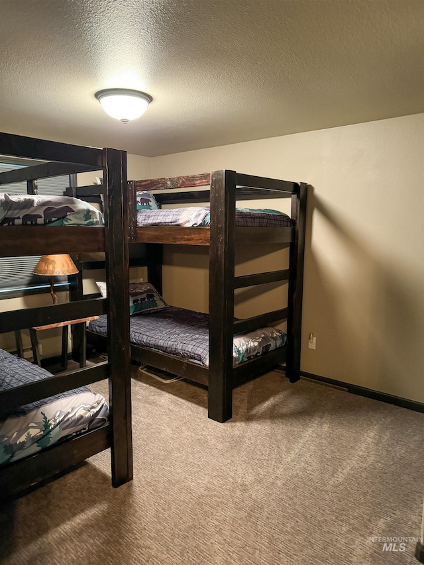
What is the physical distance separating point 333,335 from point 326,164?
140 centimetres

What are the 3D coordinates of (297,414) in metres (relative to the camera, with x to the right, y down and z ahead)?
(0.61, 0.94, 2.79)

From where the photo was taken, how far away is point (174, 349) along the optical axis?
2998 millimetres

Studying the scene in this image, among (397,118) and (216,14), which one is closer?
(216,14)

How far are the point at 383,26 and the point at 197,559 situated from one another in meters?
2.20

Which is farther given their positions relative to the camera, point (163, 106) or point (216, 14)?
point (163, 106)

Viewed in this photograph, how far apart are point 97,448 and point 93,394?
0.26 m

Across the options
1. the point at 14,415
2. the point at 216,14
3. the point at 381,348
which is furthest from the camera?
the point at 381,348

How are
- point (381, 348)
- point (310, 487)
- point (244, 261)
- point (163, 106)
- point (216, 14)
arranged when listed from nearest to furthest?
point (216, 14) < point (310, 487) < point (163, 106) < point (381, 348) < point (244, 261)

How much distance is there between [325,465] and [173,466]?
0.86m

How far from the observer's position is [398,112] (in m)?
2.65

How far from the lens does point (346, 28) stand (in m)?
1.50

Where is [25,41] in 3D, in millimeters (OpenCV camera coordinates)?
(-778, -1005, 1634)

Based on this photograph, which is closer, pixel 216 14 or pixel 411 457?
pixel 216 14

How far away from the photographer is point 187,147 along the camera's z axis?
395cm

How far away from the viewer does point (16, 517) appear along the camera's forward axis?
70.6 inches

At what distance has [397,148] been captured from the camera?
2791 mm

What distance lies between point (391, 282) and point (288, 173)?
1256 mm

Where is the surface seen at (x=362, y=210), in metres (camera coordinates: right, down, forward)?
(1.16, -0.55, 3.01)

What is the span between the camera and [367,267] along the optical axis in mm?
3018

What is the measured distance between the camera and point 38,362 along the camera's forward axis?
3.34 m

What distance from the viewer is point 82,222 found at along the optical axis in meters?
1.70

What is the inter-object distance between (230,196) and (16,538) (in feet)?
6.88
